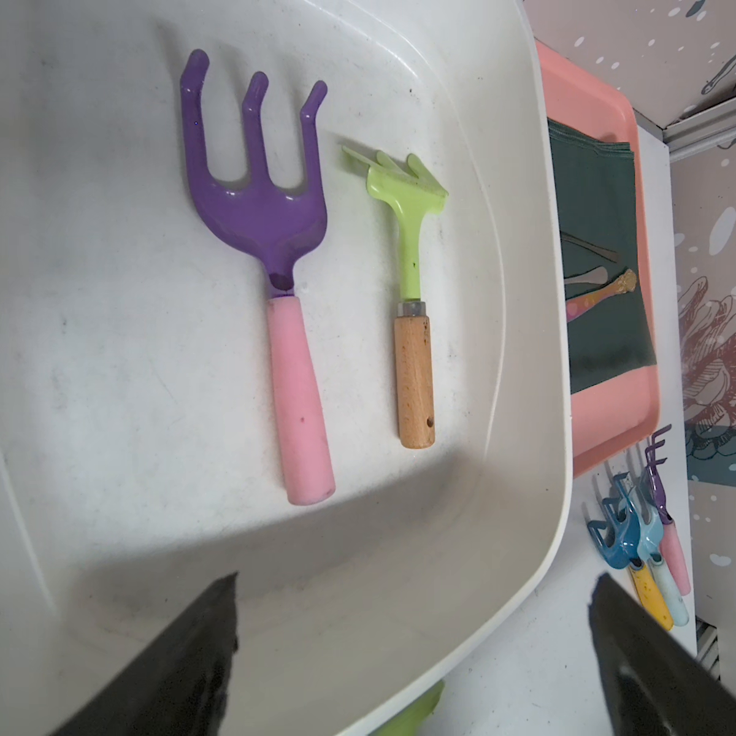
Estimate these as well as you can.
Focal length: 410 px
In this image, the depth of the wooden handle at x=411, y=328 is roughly 10 inches.
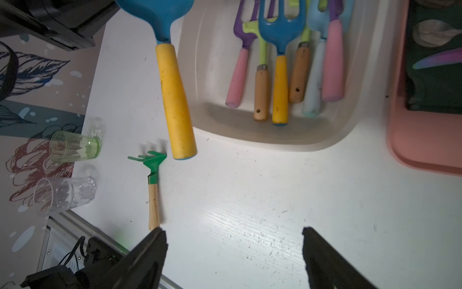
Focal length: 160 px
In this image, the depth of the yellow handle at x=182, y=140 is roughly 6 inches.
